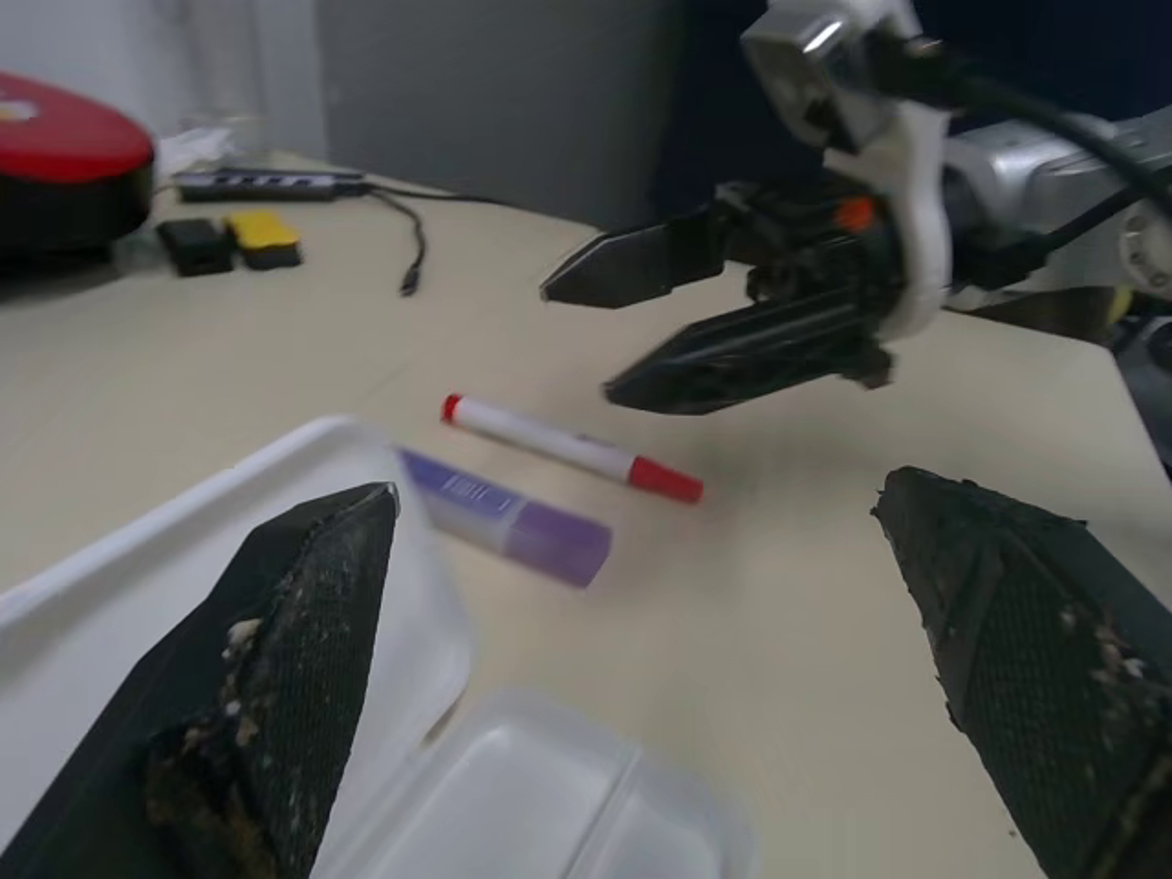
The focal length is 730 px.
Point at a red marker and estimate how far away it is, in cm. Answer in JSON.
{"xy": [570, 447], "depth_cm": 32.3}
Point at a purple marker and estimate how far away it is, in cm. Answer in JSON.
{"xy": [506, 517], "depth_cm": 27.1}
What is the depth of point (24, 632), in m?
0.120
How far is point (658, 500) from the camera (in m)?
0.310
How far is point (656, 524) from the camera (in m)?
0.297
